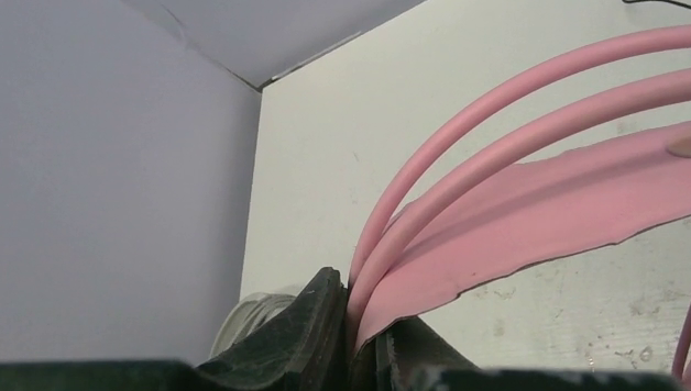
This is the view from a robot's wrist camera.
Is point column 401, row 267 more in the foreground than point column 43, row 327?
Answer:
Yep
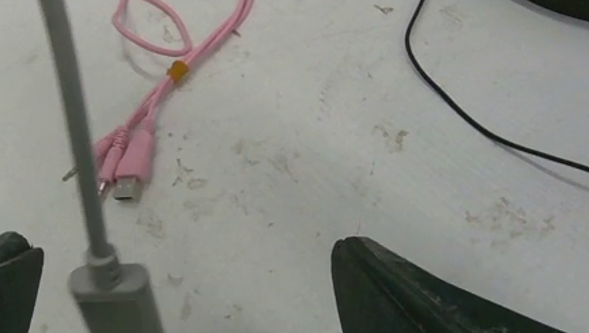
Is point column 524, row 61 more in the foreground than point column 373, row 313?
Answer:
Nope
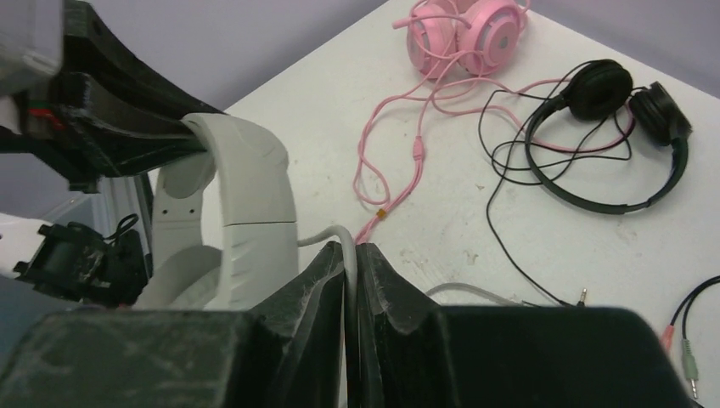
Is point column 436, row 222 more in the foreground than point column 249, row 87?
Answer:
Yep
